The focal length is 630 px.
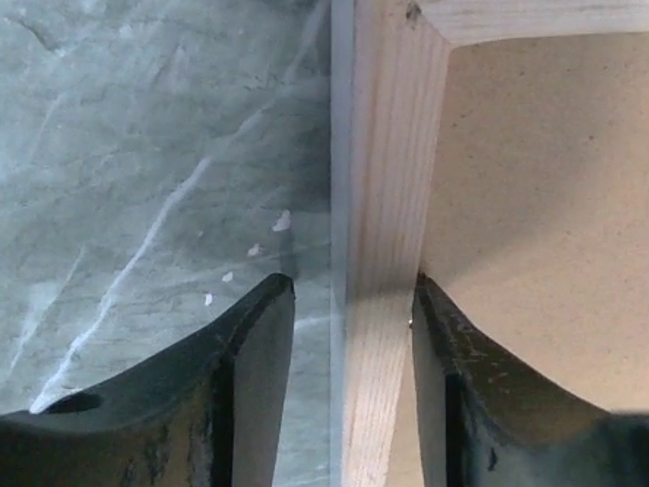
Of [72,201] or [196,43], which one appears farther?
[72,201]

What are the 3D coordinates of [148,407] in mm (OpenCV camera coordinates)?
(-20, 19, 75)

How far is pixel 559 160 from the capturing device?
131 mm

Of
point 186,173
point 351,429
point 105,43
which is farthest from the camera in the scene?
point 351,429

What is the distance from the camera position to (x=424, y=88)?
0.339ft

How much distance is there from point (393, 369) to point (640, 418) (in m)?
0.134

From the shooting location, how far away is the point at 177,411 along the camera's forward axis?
0.073 meters

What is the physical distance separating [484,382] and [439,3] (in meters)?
0.055

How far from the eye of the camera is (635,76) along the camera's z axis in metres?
0.117

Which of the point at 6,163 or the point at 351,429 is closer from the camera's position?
the point at 6,163

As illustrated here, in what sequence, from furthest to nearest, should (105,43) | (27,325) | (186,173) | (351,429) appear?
(351,429), (27,325), (186,173), (105,43)

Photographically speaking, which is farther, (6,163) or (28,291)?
(28,291)

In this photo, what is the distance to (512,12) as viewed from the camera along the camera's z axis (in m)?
0.094

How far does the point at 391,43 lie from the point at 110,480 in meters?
0.071

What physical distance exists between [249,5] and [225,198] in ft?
0.142

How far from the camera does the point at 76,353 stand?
0.543 feet

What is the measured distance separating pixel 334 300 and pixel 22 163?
0.245ft

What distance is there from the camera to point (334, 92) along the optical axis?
0.381 ft

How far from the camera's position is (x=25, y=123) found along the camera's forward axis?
0.115 meters

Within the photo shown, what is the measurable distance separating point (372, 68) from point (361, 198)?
27 millimetres

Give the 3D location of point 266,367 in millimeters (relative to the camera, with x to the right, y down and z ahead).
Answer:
(-10, 22, 114)

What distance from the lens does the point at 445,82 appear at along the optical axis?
114mm

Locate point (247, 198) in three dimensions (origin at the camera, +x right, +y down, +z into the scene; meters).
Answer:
(-0.016, -0.010, 0.135)
